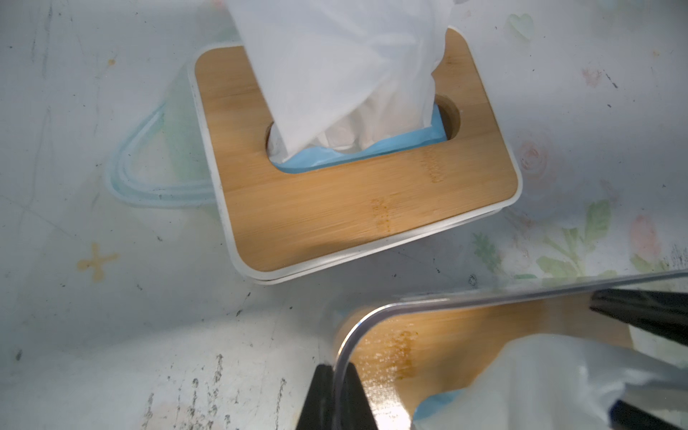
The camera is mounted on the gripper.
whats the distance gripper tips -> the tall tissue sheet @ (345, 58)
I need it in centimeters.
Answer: 9.8 centimeters.
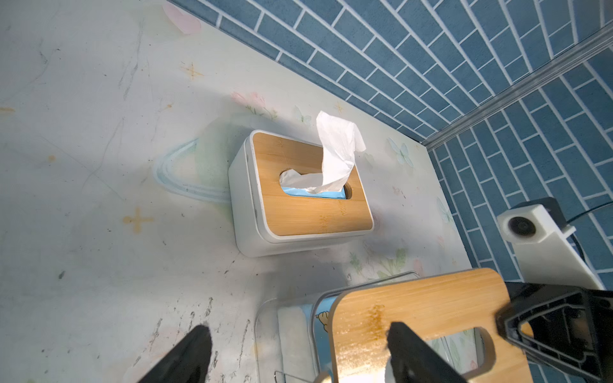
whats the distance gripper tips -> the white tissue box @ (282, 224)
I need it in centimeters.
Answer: 12.4 centimeters.
